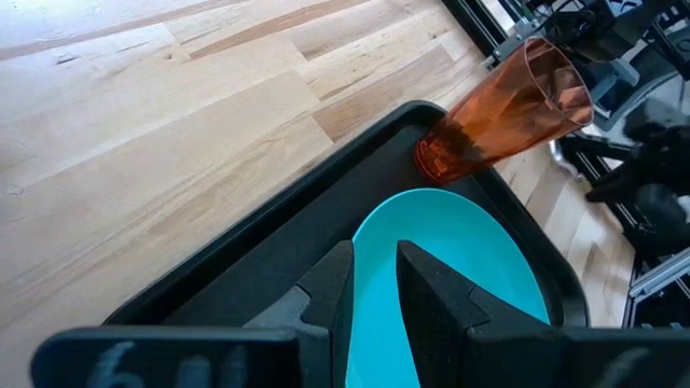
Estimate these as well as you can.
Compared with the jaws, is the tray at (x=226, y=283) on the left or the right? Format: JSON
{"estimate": "left"}

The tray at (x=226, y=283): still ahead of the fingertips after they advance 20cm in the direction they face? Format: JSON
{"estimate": false}

